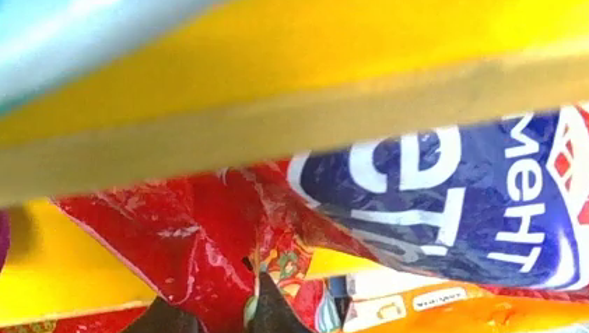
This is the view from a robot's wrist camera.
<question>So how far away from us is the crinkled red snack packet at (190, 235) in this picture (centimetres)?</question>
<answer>10.8 cm</answer>
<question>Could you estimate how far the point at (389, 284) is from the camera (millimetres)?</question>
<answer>261 mm</answer>
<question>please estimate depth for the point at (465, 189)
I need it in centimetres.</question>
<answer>9.1 cm</answer>
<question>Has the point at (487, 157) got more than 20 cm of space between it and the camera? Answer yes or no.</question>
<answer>no</answer>
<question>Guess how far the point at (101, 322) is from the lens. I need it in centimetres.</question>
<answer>24.9 cm</answer>
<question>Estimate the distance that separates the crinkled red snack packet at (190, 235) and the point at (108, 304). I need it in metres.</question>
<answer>0.072 m</answer>
